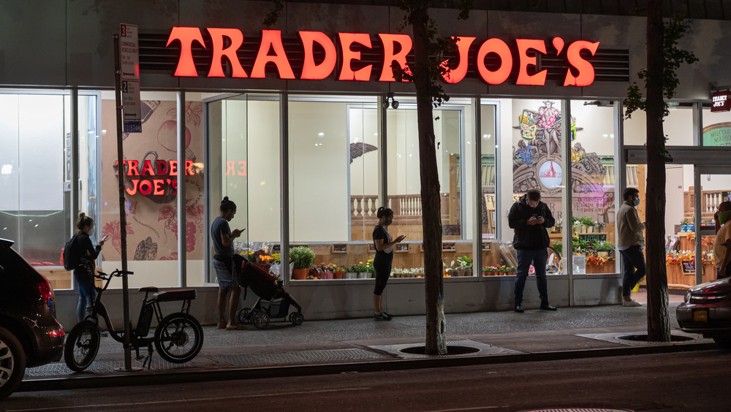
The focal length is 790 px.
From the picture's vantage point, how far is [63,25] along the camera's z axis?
13.2 m

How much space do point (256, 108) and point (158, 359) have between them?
5.64 meters

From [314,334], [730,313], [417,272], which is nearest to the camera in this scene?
[730,313]

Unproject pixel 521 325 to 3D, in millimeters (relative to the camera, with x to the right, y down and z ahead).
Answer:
(2601, 1992, 13109)

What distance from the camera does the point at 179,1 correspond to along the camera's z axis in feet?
44.9

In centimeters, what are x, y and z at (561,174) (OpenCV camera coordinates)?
(397, -63, 1590)

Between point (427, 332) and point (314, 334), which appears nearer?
point (427, 332)

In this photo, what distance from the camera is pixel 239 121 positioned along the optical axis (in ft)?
47.8

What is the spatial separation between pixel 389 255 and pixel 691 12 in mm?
8434

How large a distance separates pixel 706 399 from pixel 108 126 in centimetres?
1112

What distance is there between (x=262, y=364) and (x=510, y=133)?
324 inches

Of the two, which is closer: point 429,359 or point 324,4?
point 429,359

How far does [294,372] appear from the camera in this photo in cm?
948

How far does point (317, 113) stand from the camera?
50.6ft

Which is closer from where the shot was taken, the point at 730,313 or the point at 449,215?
the point at 730,313

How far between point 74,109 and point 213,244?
3.36 metres

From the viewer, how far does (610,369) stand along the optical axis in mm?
9234

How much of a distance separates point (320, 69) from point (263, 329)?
4.68 metres

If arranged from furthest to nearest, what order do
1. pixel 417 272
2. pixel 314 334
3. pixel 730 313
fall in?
1. pixel 417 272
2. pixel 314 334
3. pixel 730 313

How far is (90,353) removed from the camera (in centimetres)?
954

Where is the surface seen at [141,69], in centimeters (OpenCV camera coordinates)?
(-385, -236, 1353)

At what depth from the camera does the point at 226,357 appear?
1027 cm

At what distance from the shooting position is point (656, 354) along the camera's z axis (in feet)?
34.7
